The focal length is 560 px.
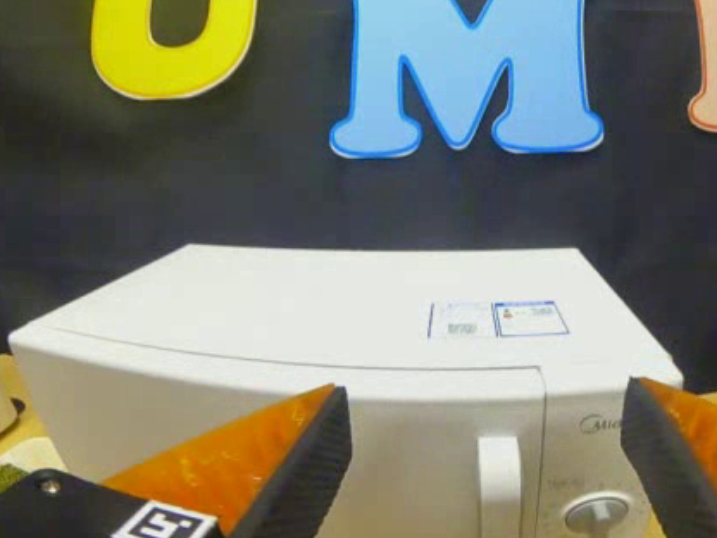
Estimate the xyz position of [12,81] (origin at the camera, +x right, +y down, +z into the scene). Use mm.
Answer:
(-545, -278, 699)

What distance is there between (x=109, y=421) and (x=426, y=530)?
0.609 feet

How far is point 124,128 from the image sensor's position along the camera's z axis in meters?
0.70

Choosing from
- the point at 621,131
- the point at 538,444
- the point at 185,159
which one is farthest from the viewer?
the point at 185,159

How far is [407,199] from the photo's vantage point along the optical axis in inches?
26.65

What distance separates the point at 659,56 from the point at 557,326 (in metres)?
0.51

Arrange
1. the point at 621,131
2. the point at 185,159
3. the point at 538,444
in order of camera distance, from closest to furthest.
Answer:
the point at 538,444 < the point at 621,131 < the point at 185,159

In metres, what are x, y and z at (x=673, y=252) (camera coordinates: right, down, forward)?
(0.379, -0.011, 0.615)

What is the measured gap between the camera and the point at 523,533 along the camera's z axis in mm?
276

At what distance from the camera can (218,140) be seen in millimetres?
689

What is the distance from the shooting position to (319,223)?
69.7 cm

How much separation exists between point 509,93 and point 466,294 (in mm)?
376

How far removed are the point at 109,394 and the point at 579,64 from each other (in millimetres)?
624

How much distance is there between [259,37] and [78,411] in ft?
1.82

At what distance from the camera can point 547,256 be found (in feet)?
1.43

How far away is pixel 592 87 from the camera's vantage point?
0.60 m

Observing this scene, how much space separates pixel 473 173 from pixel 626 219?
0.657 feet

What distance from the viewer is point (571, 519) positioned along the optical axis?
0.26 m

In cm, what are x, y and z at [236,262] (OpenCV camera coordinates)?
(-10.5, -0.3, 48.3)

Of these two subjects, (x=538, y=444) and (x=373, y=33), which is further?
(x=373, y=33)

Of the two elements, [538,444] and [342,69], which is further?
[342,69]

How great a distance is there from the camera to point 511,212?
65.8 centimetres
